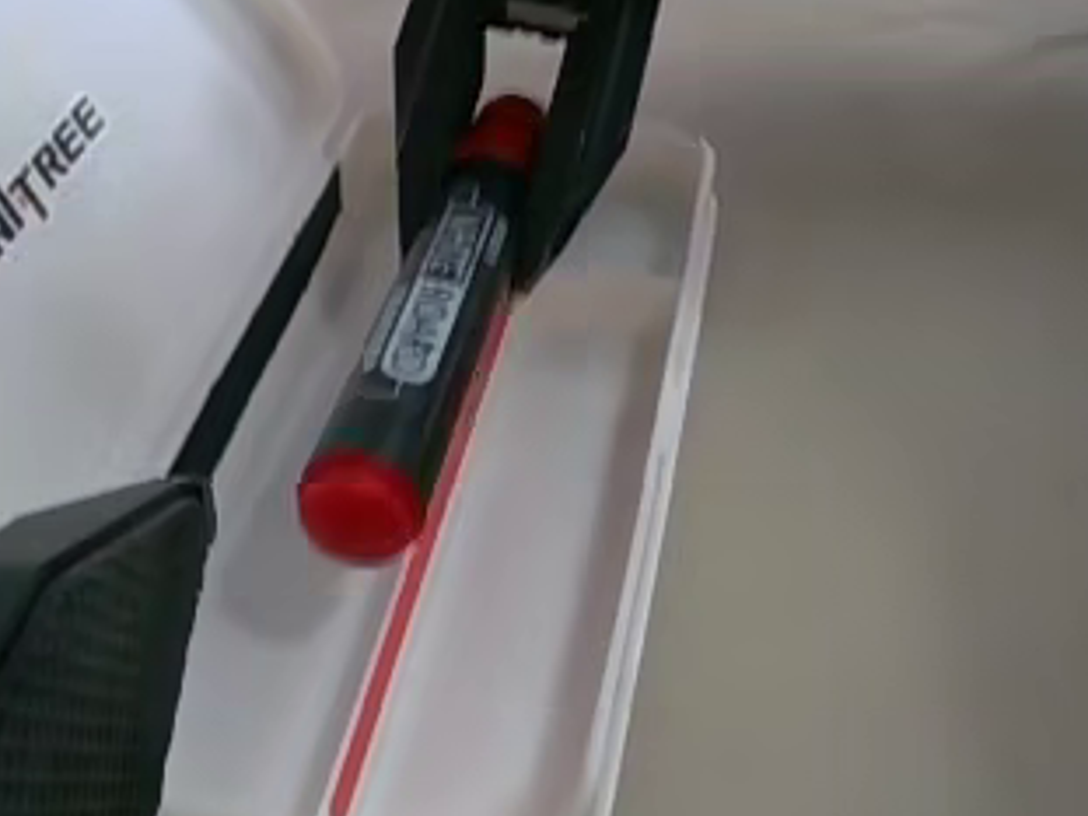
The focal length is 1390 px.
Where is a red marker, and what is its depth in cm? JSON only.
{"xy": [383, 453], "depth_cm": 21.2}
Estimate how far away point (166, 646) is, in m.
0.093
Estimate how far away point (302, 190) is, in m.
0.319
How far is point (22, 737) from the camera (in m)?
0.070
